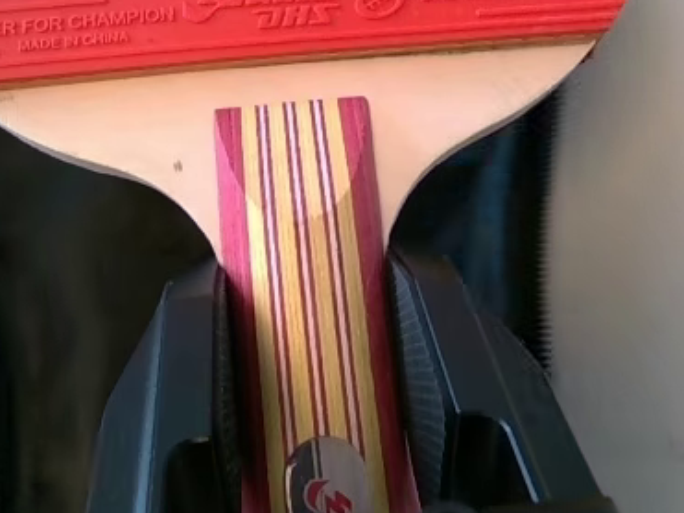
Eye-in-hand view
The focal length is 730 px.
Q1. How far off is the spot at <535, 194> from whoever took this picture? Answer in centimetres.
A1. 16 cm

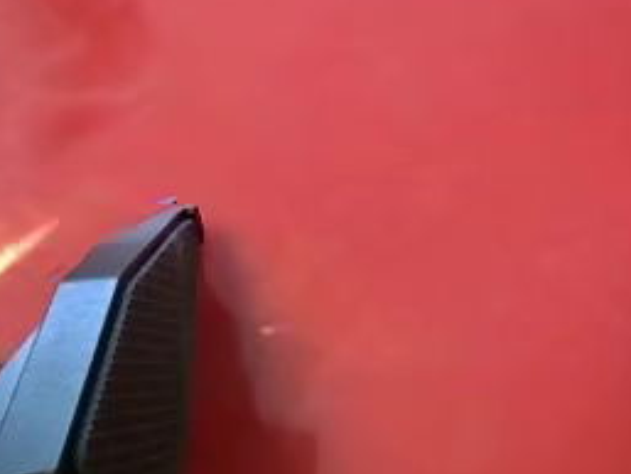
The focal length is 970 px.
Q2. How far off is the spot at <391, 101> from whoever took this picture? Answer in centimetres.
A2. 13 cm

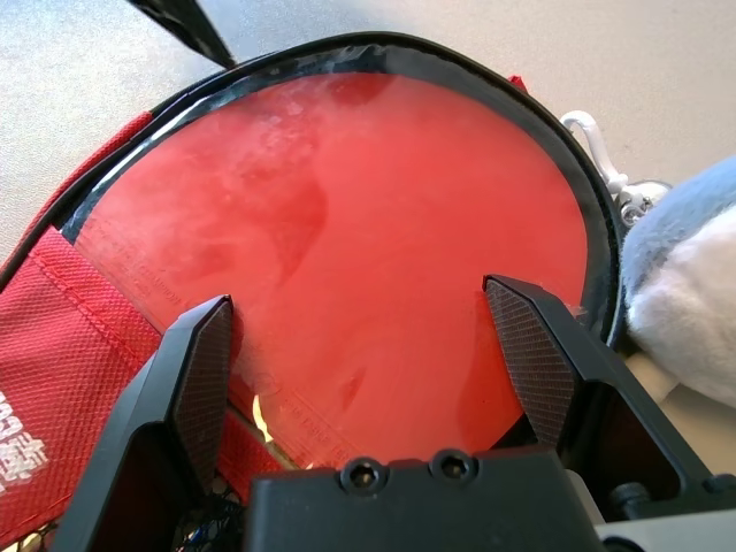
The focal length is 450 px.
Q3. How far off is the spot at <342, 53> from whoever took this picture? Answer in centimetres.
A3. 17 cm

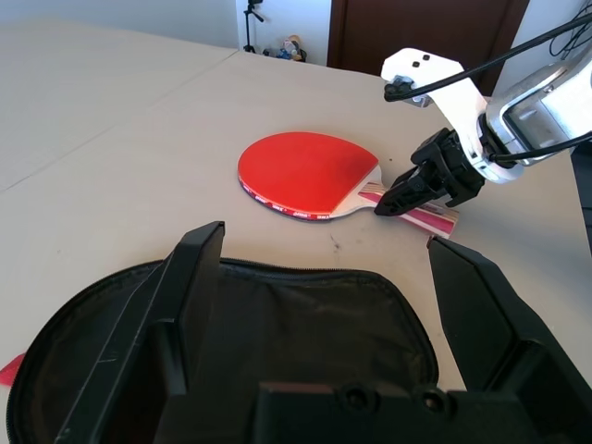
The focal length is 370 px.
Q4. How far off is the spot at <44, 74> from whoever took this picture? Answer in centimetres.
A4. 59 cm

